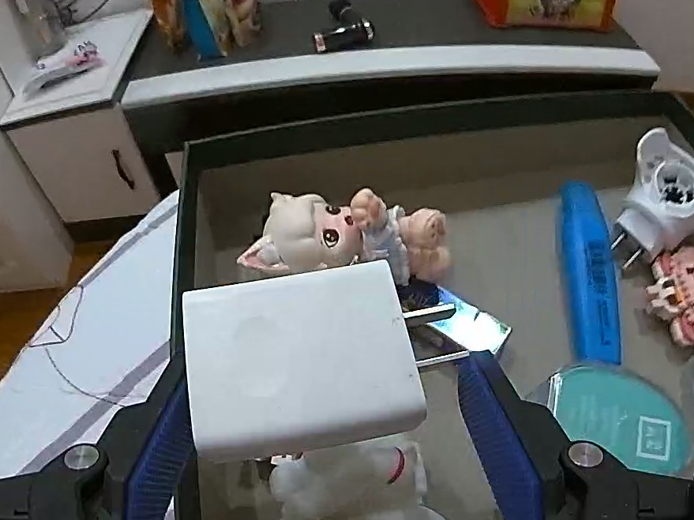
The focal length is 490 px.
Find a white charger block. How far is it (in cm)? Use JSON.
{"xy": [306, 360], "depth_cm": 9.9}
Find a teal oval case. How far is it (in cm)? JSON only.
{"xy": [609, 405], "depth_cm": 14.6}
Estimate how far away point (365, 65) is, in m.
0.889
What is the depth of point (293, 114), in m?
0.963
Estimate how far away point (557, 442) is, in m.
0.077
